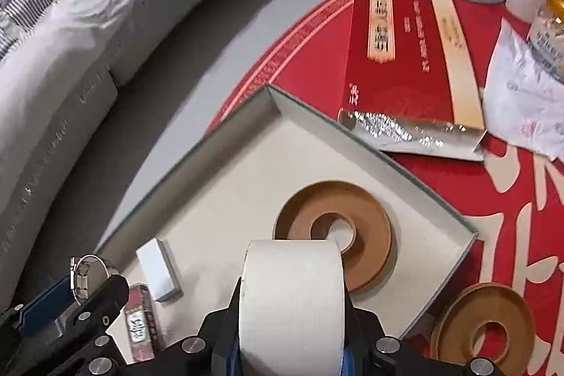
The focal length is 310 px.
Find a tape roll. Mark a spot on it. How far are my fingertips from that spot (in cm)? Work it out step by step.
Where the fingertips would meet: at (294, 291), depth ~ 12.9 cm
Tape roll: at (292, 283), depth ~ 8.3 cm
Forward = object depth - fingertip depth = 8.3 - 12.9 = -4.6 cm
Right of the fingertips ~ -0.1 cm
Down from the fingertips ~ -1.5 cm
Distance = sqrt(forward**2 + right**2 + down**2) = sqrt((-4.6)**2 + (-0.1)**2 + (-1.5)**2) = 4.8 cm
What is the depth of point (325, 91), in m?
0.285
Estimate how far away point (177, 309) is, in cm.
22.3
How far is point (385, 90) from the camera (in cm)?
24.5
